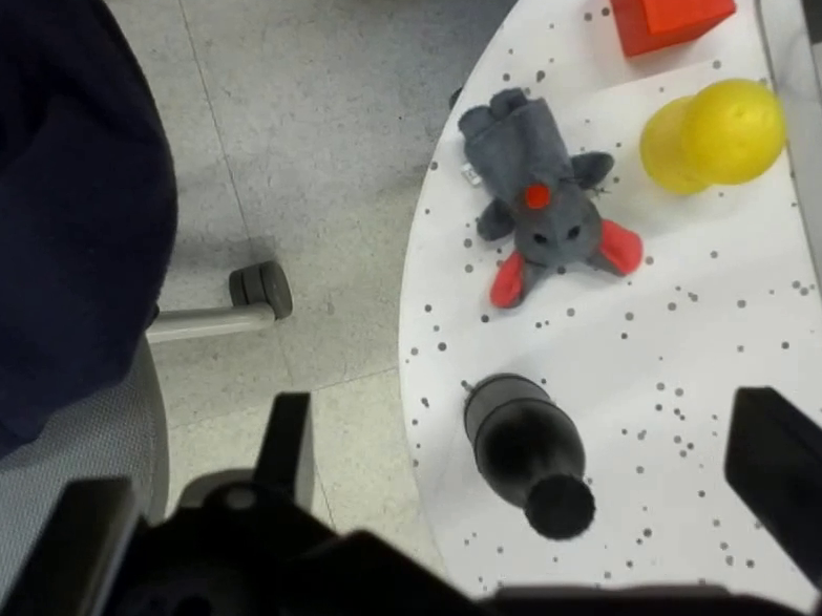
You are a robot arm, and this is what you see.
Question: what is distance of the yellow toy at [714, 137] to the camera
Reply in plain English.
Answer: About 0.230 meters.

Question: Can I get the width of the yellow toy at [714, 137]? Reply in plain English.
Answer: Close to 0.029 meters.

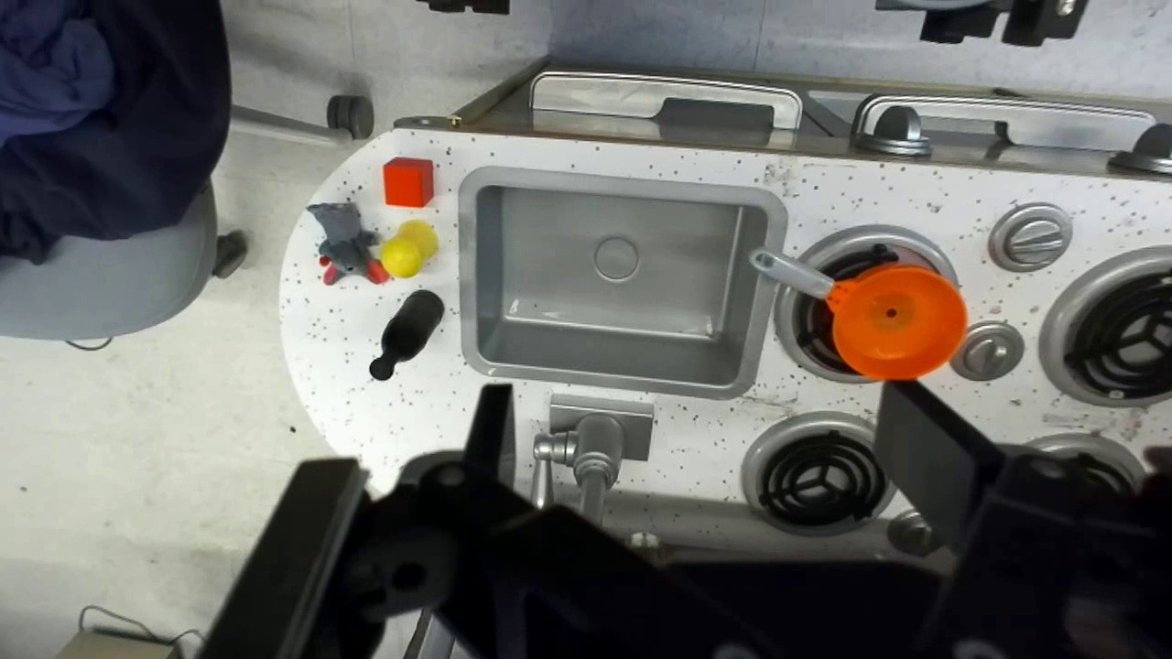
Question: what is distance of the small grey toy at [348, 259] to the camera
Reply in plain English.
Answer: About 0.521 meters.

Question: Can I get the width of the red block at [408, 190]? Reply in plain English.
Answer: Close to 0.035 meters.

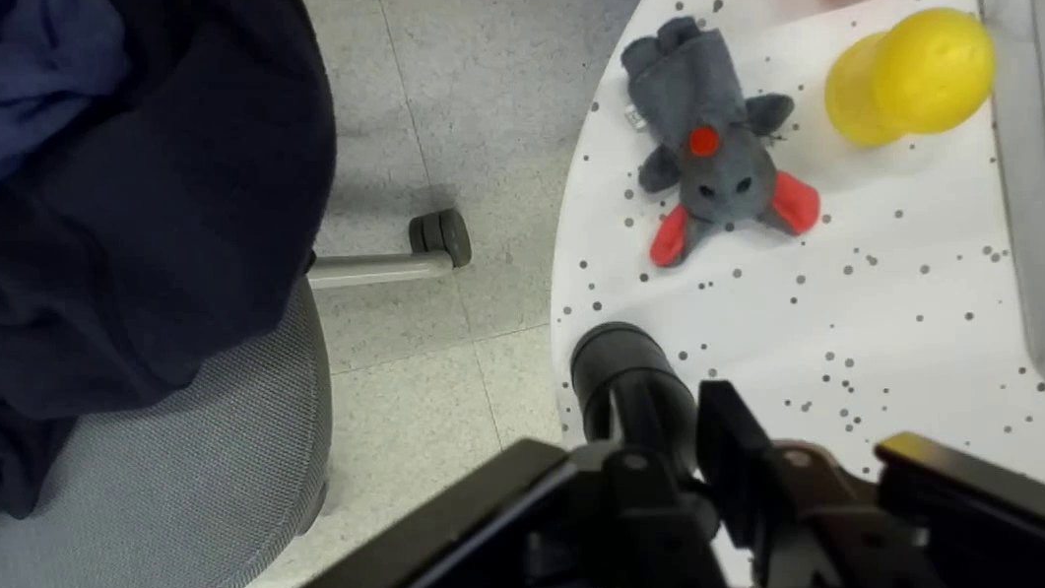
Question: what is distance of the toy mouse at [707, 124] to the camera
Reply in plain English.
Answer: About 0.209 meters.

